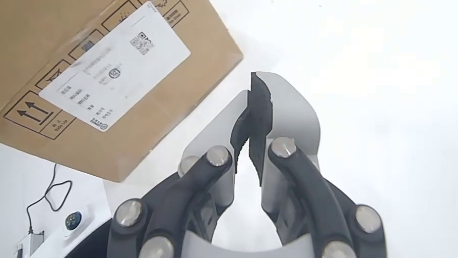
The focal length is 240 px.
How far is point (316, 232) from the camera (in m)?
0.063
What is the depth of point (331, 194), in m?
0.072
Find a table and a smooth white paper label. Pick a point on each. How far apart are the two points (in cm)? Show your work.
Table: pixel (394, 35), depth ≈ 26.4 cm
Smooth white paper label: pixel (117, 67), depth ≈ 24.6 cm
Offset across the image ≈ 30.0 cm
Depth offset = 26.4 - 24.6 = 1.8 cm
Distance = √(offset across the image² + depth offset²) = √(30.0² + 1.8²) = 30.1 cm
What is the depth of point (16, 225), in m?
1.310
